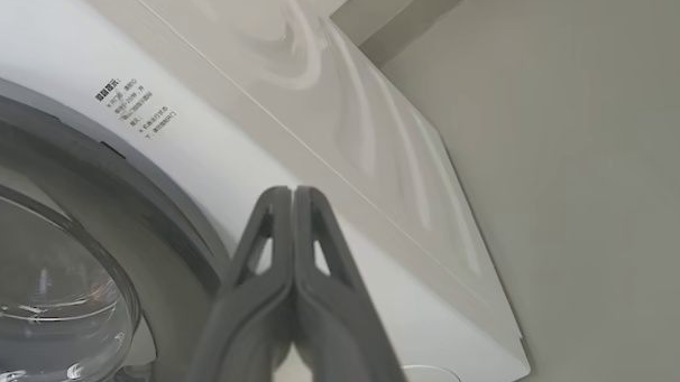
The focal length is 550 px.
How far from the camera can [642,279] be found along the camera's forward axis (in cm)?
57.7

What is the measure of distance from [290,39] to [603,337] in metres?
0.425

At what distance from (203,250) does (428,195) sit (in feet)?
1.024

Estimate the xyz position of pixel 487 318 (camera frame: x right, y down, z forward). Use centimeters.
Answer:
(13.6, 12.0, 54.6)

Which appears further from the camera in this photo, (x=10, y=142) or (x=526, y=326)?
(x=526, y=326)

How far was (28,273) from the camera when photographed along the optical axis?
1.550 ft

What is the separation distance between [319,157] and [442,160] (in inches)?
15.00

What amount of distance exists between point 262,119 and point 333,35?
0.362 metres

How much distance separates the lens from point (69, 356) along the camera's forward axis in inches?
21.45

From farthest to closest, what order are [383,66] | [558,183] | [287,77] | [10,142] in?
[383,66]
[558,183]
[287,77]
[10,142]

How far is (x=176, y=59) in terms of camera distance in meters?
0.346

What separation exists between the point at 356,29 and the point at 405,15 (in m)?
0.132

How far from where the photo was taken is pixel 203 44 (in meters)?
0.389

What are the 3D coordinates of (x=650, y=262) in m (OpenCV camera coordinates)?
(0.302, 0.070, 0.580)

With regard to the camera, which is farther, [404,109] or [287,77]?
[404,109]

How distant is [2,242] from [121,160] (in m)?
0.183

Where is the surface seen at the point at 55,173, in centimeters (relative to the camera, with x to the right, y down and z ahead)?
(-18.3, -1.1, 33.5)

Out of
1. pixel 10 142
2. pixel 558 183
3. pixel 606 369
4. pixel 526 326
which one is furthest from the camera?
pixel 558 183

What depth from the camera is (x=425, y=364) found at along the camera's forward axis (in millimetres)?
541

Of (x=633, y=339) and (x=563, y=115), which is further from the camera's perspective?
(x=563, y=115)

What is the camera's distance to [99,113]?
0.343 metres

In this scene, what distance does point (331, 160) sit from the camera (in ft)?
1.507

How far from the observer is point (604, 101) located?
74.0 centimetres
